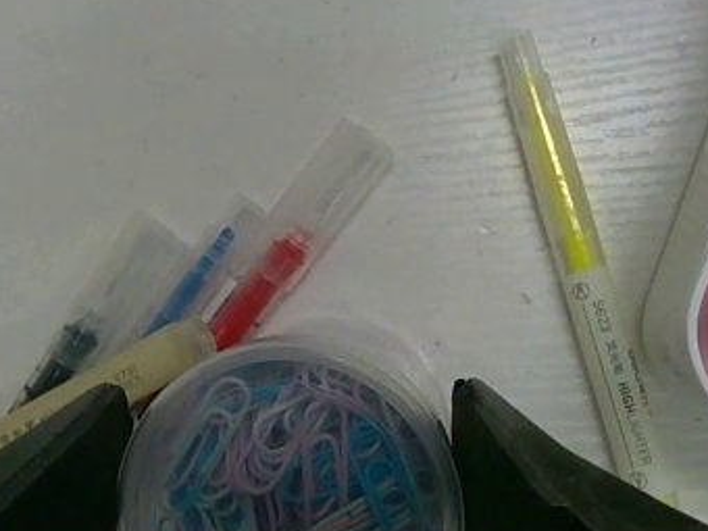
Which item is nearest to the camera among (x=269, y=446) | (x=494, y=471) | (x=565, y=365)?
(x=494, y=471)

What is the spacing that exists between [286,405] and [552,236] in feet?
0.237

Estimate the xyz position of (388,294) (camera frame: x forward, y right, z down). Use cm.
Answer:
(18.5, 0.8, 0.7)

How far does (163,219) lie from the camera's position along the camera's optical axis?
19.4 centimetres

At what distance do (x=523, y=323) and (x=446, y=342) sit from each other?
0.056ft

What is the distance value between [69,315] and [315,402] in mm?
82

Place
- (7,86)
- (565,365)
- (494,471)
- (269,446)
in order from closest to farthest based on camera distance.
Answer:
(494,471) < (269,446) < (565,365) < (7,86)

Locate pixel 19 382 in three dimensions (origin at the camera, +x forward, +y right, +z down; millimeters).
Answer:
(196, -81, 28)

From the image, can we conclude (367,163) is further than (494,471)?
Yes

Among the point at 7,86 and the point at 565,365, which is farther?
the point at 7,86

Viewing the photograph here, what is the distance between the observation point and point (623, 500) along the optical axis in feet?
0.295

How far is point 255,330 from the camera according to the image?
18.7cm

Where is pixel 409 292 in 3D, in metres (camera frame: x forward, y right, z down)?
(0.184, 0.012, 0.006)

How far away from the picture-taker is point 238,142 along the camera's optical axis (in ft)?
0.633

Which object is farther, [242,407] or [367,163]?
[367,163]

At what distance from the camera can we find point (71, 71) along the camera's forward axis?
201 mm

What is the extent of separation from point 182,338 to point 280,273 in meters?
0.026

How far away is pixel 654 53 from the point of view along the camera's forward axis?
0.181 metres

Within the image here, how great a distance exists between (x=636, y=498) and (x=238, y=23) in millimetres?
145

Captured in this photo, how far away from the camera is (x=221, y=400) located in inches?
5.69

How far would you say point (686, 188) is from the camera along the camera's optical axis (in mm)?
177

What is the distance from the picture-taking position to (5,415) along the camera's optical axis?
0.603ft

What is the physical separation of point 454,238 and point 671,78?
57 millimetres
